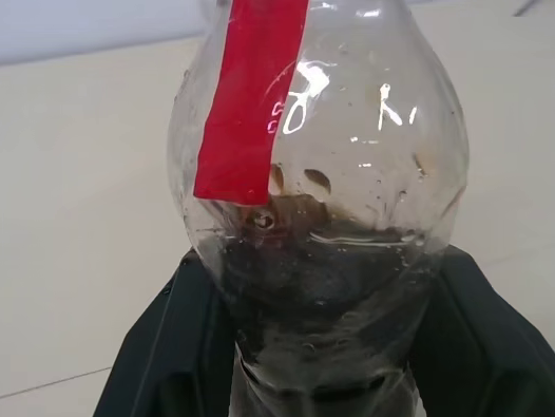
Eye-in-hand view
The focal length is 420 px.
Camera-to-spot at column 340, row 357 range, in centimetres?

6.9 centimetres

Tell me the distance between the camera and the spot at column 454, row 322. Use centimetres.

6.6 centimetres

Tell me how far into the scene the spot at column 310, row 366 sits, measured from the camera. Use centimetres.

6.9 centimetres

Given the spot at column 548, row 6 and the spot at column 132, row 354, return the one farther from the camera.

The spot at column 548, row 6

